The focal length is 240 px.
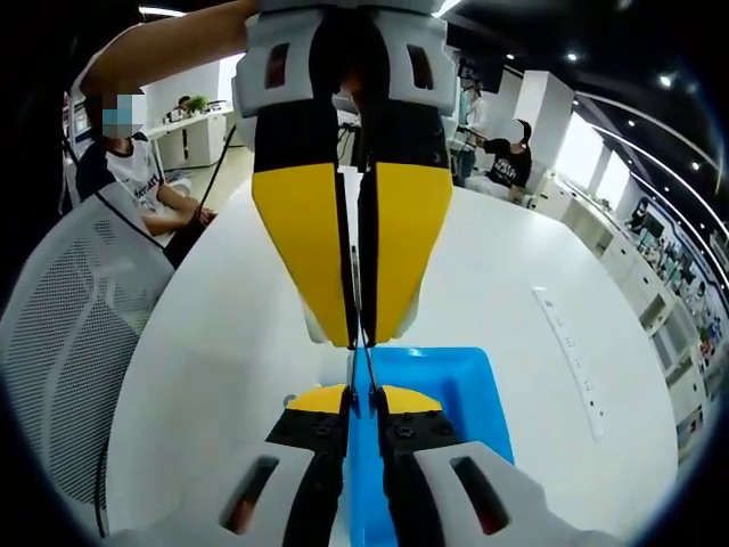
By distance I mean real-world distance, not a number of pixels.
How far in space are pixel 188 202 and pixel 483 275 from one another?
36.68 inches

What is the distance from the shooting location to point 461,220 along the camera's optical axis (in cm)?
49.9

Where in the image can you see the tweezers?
[354, 279]

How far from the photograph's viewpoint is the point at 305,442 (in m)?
0.063

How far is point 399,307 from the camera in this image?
65 millimetres

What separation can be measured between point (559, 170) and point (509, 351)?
14.663ft

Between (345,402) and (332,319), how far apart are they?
0.049 meters

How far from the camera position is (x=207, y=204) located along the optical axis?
173.0 centimetres

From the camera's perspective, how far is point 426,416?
0.259ft

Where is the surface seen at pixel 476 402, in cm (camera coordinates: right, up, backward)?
(10.1, -11.3, -18.5)

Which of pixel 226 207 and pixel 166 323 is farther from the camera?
pixel 226 207

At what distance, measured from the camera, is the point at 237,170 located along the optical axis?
2357 millimetres

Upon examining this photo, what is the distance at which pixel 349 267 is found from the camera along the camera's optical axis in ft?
0.207

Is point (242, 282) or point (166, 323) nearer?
point (166, 323)

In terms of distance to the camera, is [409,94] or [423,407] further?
[423,407]

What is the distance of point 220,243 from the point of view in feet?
1.023

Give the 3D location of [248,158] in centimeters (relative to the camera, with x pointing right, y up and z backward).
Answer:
(-159.0, 162.8, -268.8)

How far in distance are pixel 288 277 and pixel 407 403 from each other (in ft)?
0.779
